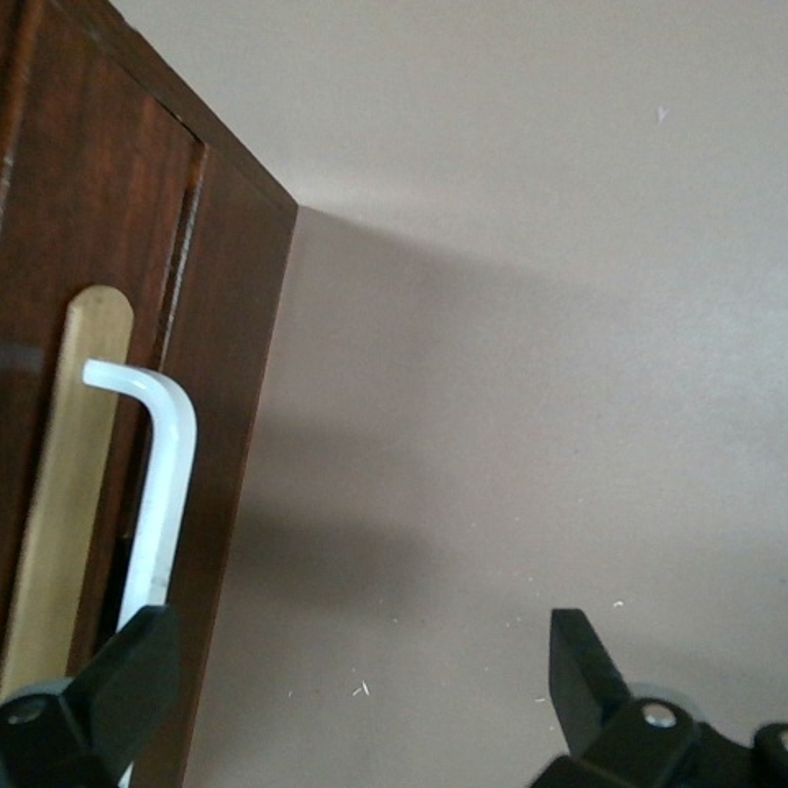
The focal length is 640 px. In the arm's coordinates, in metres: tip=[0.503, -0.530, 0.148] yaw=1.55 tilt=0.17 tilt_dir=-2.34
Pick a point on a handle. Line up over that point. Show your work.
Handle: pixel (164, 476)
Going straight down, the gripper lands at: (421, 531)
Offset right in the image ≈ -0.055 m
Offset up in the image ≈ 0.043 m
Image right, in the arm's axes = (cos(yaw), sin(yaw)) = (cos(1.55), sin(1.55)) = (0.021, 1.000)
Image up, in the arm's axes = (-sin(yaw), cos(yaw)) = (-1.000, 0.021)
Move = offset right × image right + offset up × image up = -0.055 × (0.021, 1.000) + 0.043 × (-1.000, 0.021) = (-0.044, -0.054) m
New position = tip + move = (0.503, -0.530) + (-0.044, -0.054) = (0.459, -0.584) m
Distance to move = √((-0.044)² + (-0.054)²) = 0.070 m
Lined up already (within 0.02 m)? 0.070 ≥ 0.02, so no
